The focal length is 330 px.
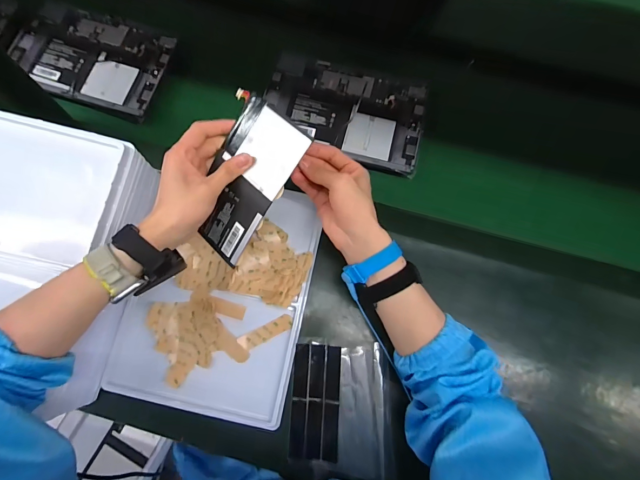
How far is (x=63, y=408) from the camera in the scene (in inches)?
14.88

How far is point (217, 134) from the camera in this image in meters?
0.37

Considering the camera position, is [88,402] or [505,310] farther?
[505,310]

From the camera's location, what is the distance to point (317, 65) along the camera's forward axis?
553mm

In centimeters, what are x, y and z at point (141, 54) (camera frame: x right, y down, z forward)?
(-29.5, -30.6, 54.1)

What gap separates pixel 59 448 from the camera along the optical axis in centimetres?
28.2

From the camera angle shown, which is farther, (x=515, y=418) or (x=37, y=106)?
(x=37, y=106)

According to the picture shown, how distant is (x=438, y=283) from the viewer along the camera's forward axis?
1.658ft

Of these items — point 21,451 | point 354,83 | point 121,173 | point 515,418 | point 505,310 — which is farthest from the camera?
point 354,83

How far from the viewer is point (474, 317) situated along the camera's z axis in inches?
19.45

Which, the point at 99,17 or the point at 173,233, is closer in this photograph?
the point at 173,233

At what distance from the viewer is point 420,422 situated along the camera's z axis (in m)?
0.39

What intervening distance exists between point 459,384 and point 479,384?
0.03 metres

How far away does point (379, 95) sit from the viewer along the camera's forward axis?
0.55 meters

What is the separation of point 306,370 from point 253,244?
191mm

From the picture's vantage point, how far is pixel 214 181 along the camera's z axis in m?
0.35

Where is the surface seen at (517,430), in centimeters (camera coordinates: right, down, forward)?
(19.4, 18.8, 33.8)

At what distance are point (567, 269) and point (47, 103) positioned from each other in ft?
2.58

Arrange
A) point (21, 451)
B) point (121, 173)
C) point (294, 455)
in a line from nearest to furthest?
point (21, 451) < point (121, 173) < point (294, 455)

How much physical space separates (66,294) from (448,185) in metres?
0.59

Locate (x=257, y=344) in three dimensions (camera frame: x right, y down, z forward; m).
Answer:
(-0.087, 0.144, 0.456)

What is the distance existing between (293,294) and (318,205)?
0.13 meters

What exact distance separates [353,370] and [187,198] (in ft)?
1.02
